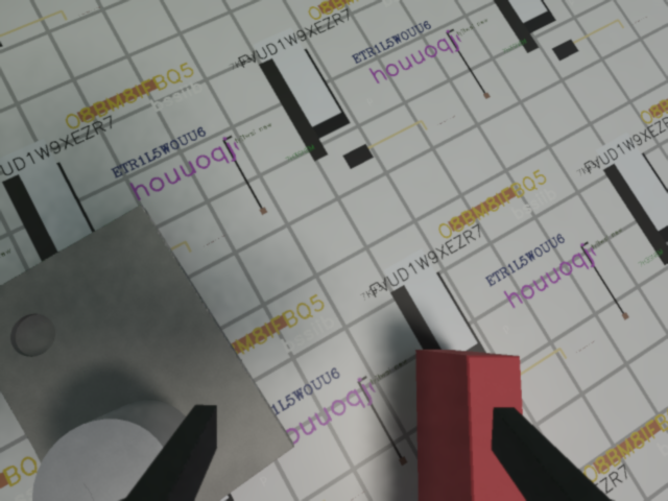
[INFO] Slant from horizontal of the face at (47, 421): 0°
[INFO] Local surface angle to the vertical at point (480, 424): 90°
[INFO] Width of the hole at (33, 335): 2 cm
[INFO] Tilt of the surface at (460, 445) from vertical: 0°
